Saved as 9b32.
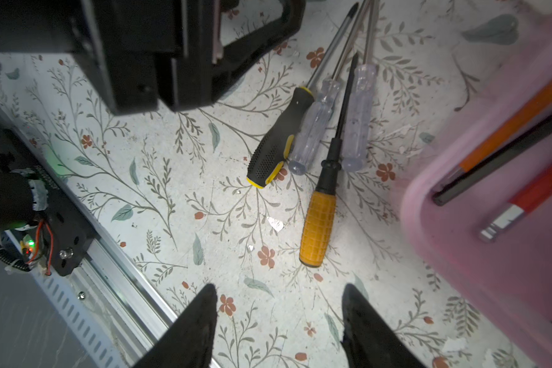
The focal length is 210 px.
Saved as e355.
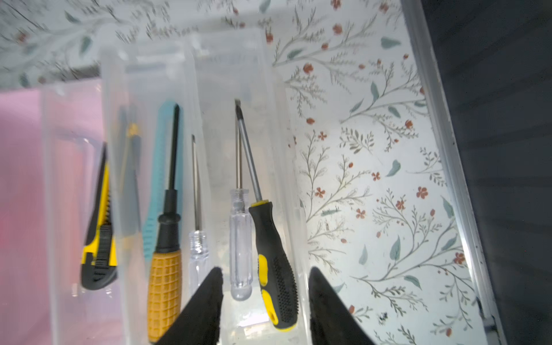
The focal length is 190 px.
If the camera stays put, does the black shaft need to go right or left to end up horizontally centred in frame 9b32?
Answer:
Left
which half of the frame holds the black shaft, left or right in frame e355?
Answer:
Left
